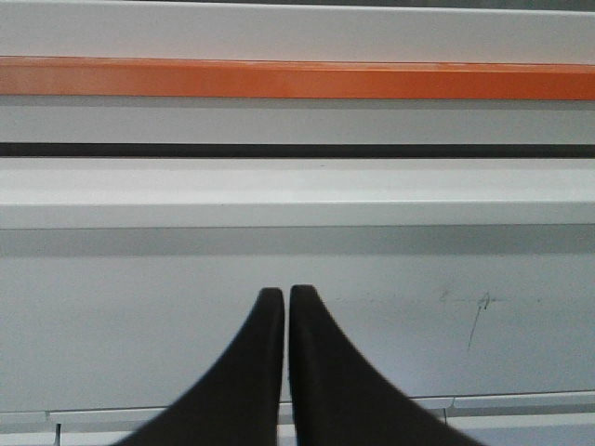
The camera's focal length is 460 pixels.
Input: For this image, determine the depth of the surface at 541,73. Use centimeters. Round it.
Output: ~32 centimeters
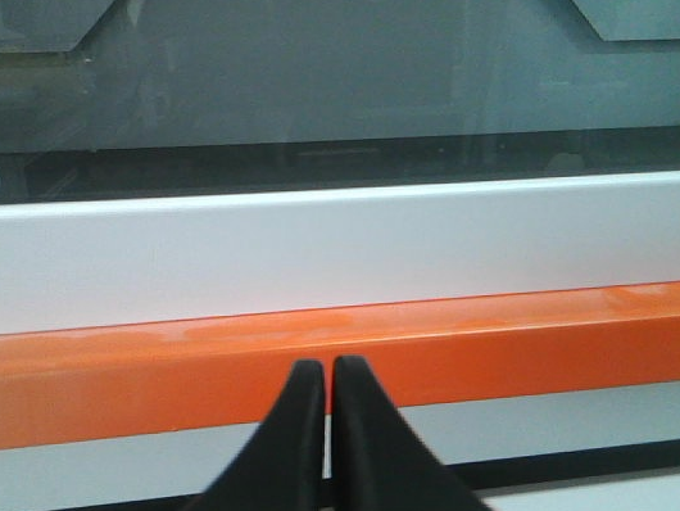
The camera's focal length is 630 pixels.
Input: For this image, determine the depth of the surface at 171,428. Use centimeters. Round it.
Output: ~18 centimeters
